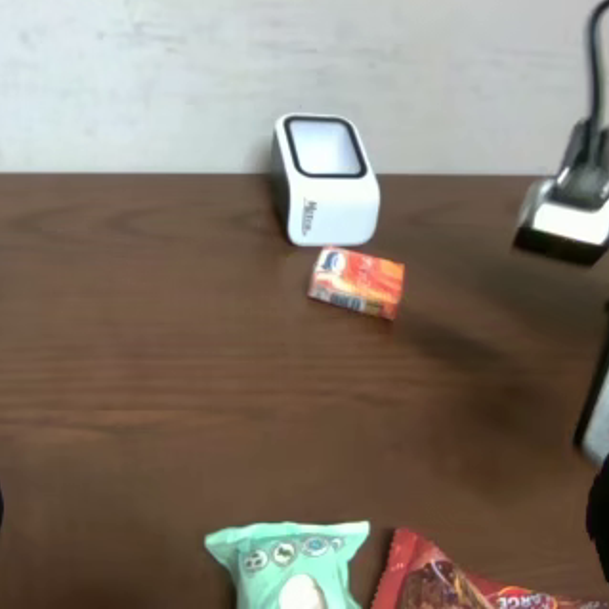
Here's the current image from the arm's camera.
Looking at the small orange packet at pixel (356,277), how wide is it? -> Something like 0.075 m.
